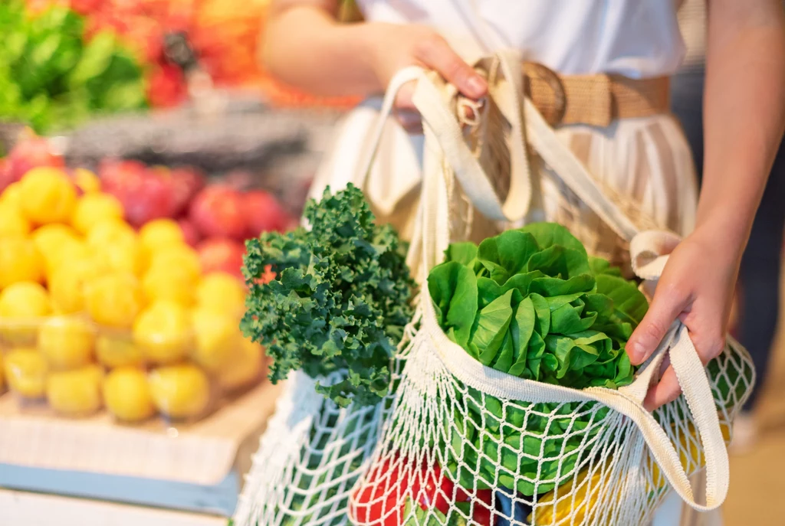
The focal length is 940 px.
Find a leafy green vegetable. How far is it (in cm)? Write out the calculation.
Position in the image: (533, 342)
Opposite edges: (520, 491), (546, 223)
Size in pixels = √((546 − 520)² + (491 − 223)²) = 269 px
True size ≈ 22.3 cm
Distance from the camera = focal length × true size / size in pixels = 940 × 22.3 / 269 = 77.9 cm
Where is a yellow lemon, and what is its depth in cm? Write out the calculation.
Position in the image: (163, 331)
Opposite edges: (162, 299), (165, 363)
Size in pixels = √((165 − 162)² + (363 − 299)²) = 64 px
True size ≈ 7.3 cm
Distance from the camera = focal length × true size / size in pixels = 940 × 7.3 / 64 = 107.2 cm
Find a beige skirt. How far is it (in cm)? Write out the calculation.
Position in the image: (603, 151)
Opposite edges: (321, 167), (694, 183)
Size in pixels = √((694 − 321)² + (183 − 167)²) = 373 px
True size ≈ 39.1 cm
Distance from the camera = focal length × true size / size in pixels = 940 × 39.1 / 373 = 98.5 cm
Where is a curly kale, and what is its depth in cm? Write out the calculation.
Position in the image: (330, 296)
Opposite edges: (326, 190), (339, 404)
Size in pixels = √((339 − 326)² + (404 − 190)²) = 214 px
True size ≈ 19.6 cm
Distance from the camera = focal length × true size / size in pixels = 940 × 19.6 / 214 = 86.1 cm
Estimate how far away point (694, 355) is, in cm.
77.5
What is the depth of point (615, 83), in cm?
94.7
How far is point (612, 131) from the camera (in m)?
0.96
